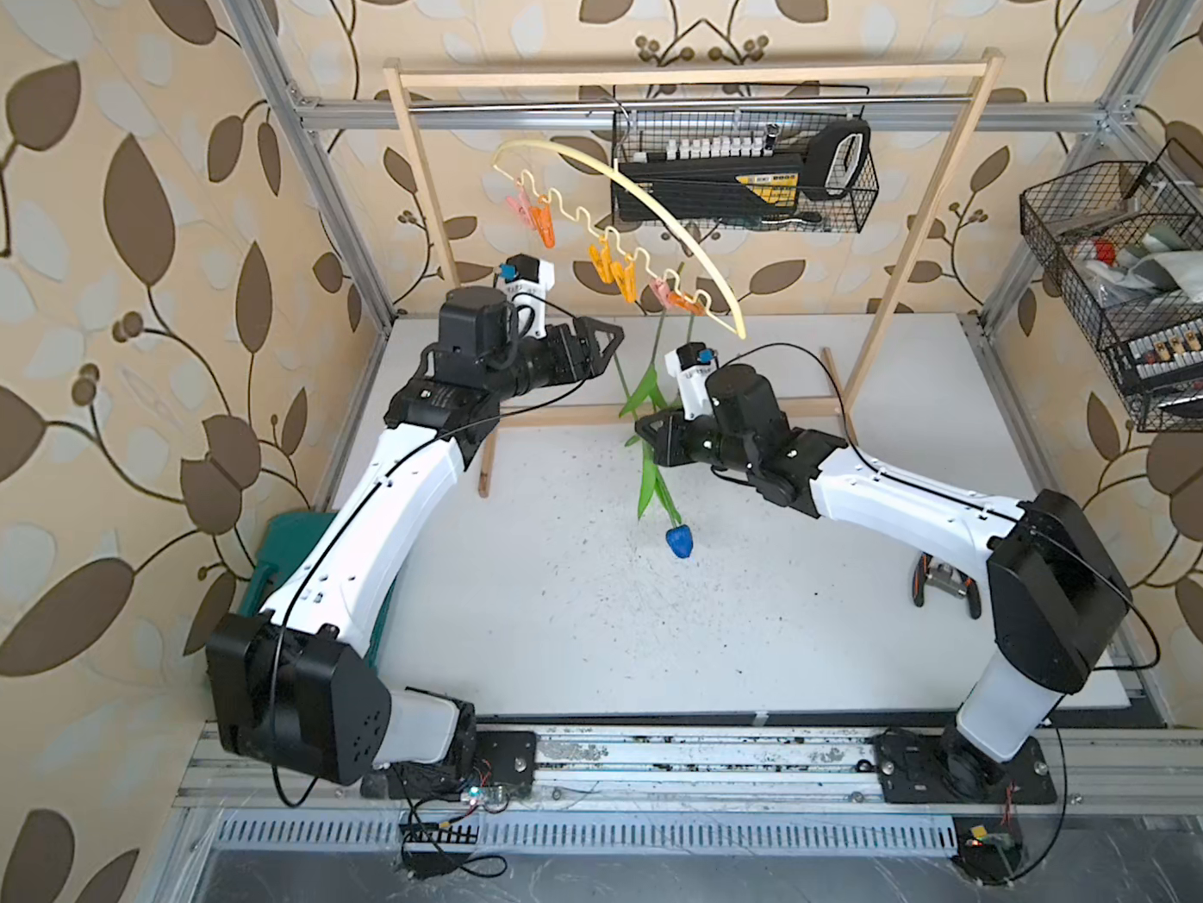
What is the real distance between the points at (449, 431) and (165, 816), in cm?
63.1
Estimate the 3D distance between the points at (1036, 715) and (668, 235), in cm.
85.3
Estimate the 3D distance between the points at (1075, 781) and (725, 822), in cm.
40.9
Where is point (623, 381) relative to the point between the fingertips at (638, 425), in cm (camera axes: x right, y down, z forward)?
-2.1, -5.8, 1.5
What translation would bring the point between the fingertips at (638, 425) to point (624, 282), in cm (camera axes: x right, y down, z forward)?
-1.9, -18.8, -1.6
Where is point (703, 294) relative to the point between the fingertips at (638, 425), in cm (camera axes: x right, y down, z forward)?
7.8, -16.2, -8.9
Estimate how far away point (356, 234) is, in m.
1.11
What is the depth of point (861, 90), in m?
0.88
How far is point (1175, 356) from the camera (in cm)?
69.5
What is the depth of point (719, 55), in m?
0.88
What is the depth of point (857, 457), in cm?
61.3
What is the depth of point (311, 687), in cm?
39.6
